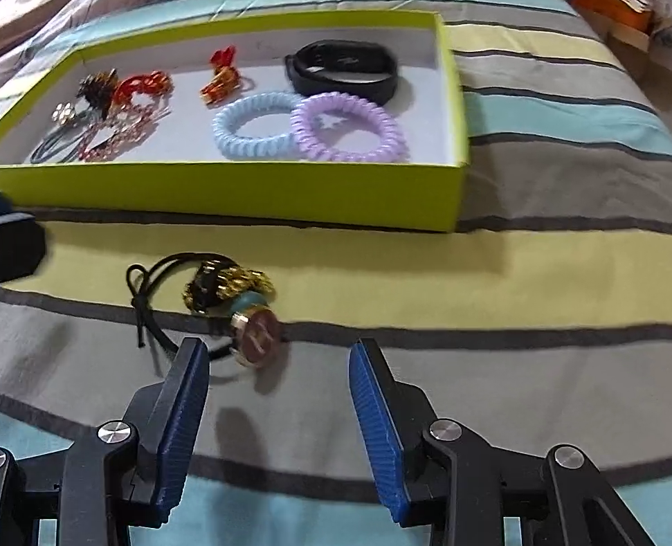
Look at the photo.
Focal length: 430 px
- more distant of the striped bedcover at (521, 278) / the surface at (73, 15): the surface at (73, 15)
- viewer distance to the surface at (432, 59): 0.237 m
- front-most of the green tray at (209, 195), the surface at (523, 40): the green tray at (209, 195)
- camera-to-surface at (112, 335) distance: 0.147 m
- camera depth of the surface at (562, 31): 0.268 m
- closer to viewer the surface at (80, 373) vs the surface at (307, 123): the surface at (80, 373)
